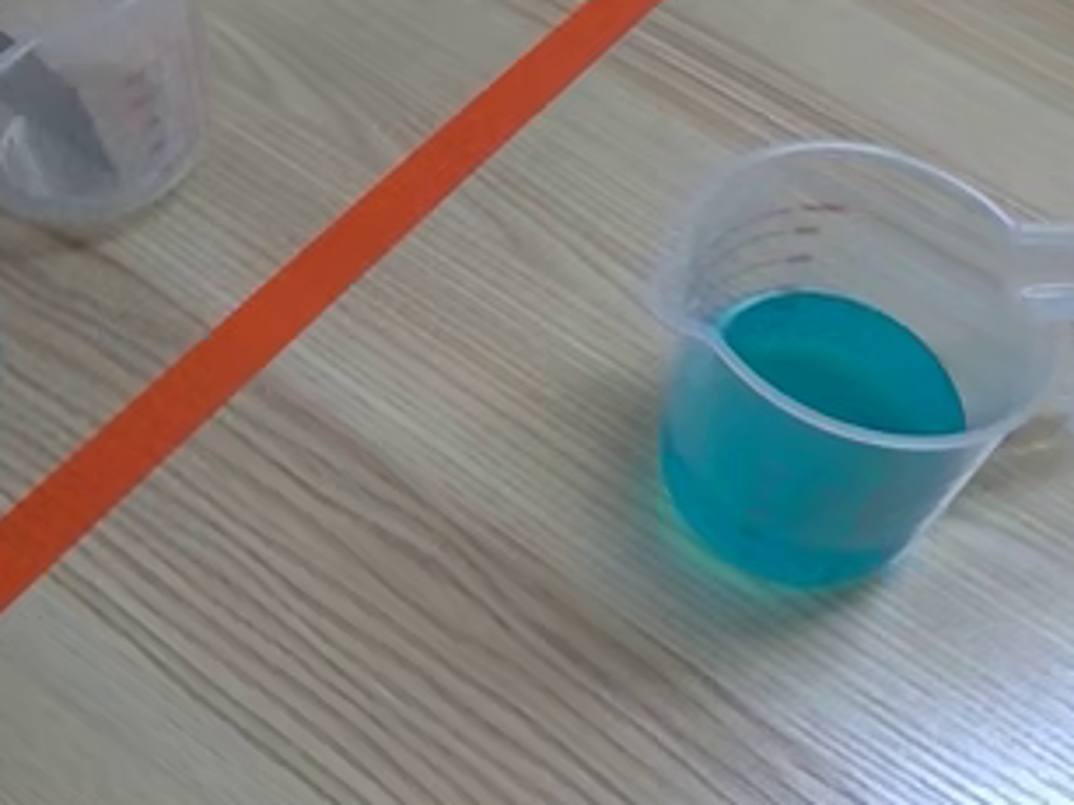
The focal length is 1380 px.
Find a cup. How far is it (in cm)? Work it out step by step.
Location: (872, 320)
Endpoints: (838, 586), (911, 159)
Size in the image = √((911 − 838)² + (586 − 159)²) = 433 px
Physical size ≈ 11.2 cm
Distance from the camera = focal length × physical size ÷ size in the image = 1380 × 11.2 ÷ 433 = 35.7 cm
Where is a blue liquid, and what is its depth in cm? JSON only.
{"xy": [809, 509], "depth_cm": 32.9}
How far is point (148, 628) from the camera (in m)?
0.341
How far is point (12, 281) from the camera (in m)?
0.395
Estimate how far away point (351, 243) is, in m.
0.417
